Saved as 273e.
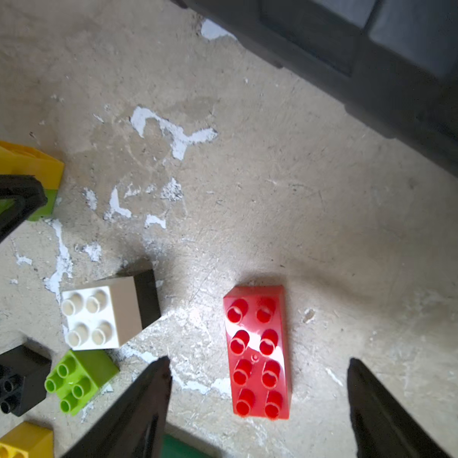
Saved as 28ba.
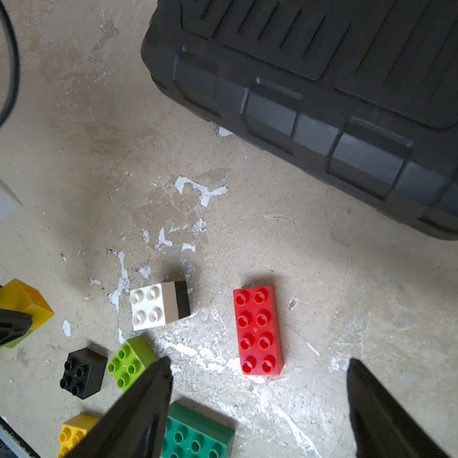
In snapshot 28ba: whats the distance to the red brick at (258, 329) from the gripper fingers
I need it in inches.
4.5 in.
